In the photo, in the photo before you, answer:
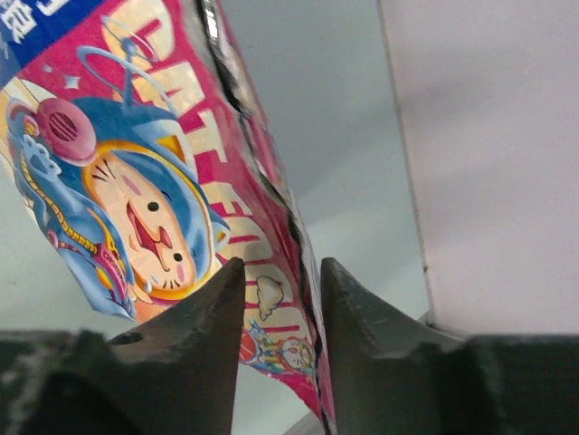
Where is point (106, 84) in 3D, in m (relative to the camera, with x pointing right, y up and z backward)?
(-0.070, 0.051, -0.148)

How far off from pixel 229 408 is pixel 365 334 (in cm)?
5.8

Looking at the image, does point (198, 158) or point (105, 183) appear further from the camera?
point (105, 183)

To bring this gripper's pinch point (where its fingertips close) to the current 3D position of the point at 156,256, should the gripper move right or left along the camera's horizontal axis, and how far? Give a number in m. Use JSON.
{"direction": "left", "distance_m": 0.063}

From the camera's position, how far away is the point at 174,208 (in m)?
0.17

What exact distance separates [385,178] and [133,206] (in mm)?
473

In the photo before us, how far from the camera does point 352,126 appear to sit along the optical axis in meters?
0.55

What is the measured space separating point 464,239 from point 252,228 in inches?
21.71

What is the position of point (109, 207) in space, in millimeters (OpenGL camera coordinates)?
(-91, 5, -194)

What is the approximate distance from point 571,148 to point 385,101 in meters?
0.24

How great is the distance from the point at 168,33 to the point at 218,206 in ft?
0.21

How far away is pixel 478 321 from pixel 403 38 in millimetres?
467

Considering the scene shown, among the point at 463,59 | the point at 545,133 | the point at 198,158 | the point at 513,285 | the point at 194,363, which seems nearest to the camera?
the point at 194,363

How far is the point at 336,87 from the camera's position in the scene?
1.716 feet

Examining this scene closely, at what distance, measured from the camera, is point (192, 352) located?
0.226 feet

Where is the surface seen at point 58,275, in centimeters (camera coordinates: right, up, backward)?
(-20.6, -5.1, -34.0)

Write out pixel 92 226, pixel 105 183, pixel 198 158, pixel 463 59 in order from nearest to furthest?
1. pixel 198 158
2. pixel 105 183
3. pixel 92 226
4. pixel 463 59

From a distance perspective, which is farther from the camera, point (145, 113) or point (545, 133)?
point (545, 133)

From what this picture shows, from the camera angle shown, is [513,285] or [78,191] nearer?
[78,191]

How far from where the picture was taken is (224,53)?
109mm

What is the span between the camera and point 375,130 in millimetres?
578

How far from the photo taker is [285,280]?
0.497 feet

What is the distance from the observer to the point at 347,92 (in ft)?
1.76

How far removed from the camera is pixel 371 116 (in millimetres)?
571

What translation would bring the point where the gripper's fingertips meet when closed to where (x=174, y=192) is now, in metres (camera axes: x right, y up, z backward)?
(-0.046, 0.029, -0.016)

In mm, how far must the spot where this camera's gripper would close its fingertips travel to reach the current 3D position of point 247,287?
24

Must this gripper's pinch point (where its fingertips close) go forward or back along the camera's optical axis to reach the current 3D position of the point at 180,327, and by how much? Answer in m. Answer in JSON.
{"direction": "back", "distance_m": 0.068}
